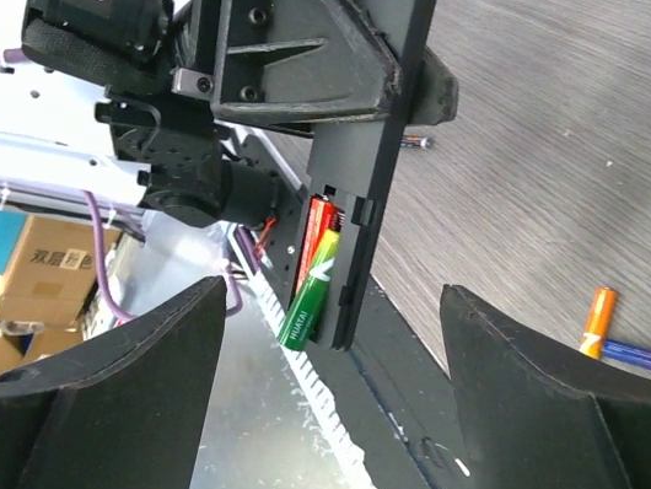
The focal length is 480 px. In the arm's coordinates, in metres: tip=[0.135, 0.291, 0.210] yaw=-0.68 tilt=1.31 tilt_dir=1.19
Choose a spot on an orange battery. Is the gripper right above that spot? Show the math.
Orange battery: at (604, 299)
Going straight down, the gripper lands at: (350, 293)
Offset right in the image ≈ 0.017 m
Offset up in the image ≈ 0.017 m
Image right, in the arm's axes = (cos(yaw), sin(yaw)) = (cos(-0.68), sin(-0.68)) = (0.778, -0.629)
Image up, in the arm's axes = (-sin(yaw), cos(yaw)) = (0.629, 0.778)
Move = offset right * image right + offset up * image up = 0.017 * (0.778, -0.629) + 0.017 * (0.629, 0.778) = (0.024, 0.003) m
Goal = tip + move = (0.135, 0.291) + (0.024, 0.003) = (0.159, 0.294) m
Length of the move = sqrt(0.024^2 + 0.003^2) = 0.024 m
Lined up (within 0.02 m)? 0.024 >= 0.02, so no
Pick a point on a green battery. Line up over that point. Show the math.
Green battery: at (305, 311)
Going straight down, the gripper lands at: (350, 293)
Offset right in the image ≈ -0.015 m
Offset up in the image ≈ -0.005 m
Image right, in the arm's axes = (cos(yaw), sin(yaw)) = (cos(-0.68), sin(-0.68)) = (0.778, -0.629)
Image up, in the arm's axes = (-sin(yaw), cos(yaw)) = (0.629, 0.778)
Move = offset right * image right + offset up * image up = -0.015 * (0.778, -0.629) + (-0.005) * (0.629, 0.778) = (-0.015, 0.006) m
Goal = tip + move = (0.135, 0.291) + (-0.015, 0.006) = (0.120, 0.297) m
Length of the move = sqrt((-0.015)^2 + 0.006^2) = 0.016 m
Lined up already (within 0.02 m)? 0.016 < 0.02, so yes
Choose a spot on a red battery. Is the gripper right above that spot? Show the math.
Red battery: at (323, 210)
Going straight down, the gripper lands at: (350, 293)
Offset right in the image ≈ -0.008 m
Offset up in the image ≈ 0.029 m
Image right, in the arm's axes = (cos(yaw), sin(yaw)) = (cos(-0.68), sin(-0.68)) = (0.778, -0.629)
Image up, in the arm's axes = (-sin(yaw), cos(yaw)) = (0.629, 0.778)
Move = offset right * image right + offset up * image up = -0.008 * (0.778, -0.629) + 0.029 * (0.629, 0.778) = (0.012, 0.028) m
Goal = tip + move = (0.135, 0.291) + (0.012, 0.028) = (0.147, 0.319) m
Length of the move = sqrt(0.012^2 + 0.028^2) = 0.030 m
Lined up (within 0.02 m)? 0.030 >= 0.02, so no
